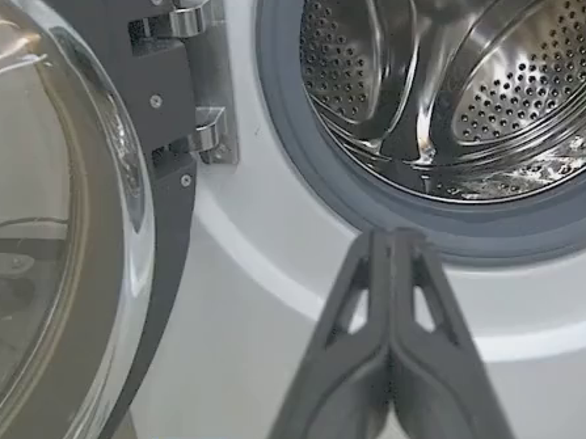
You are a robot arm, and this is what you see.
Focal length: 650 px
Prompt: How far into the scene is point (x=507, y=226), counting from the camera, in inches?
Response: 19.2in.

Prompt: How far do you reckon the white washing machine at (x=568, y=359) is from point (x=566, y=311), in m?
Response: 0.042m.

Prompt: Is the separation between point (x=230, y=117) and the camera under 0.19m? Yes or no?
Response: No.

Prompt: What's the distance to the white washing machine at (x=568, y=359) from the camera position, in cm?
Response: 50.5cm.

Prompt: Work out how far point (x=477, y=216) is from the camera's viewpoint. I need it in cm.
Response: 50.2cm.

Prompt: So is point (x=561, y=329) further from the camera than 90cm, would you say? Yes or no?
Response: No.

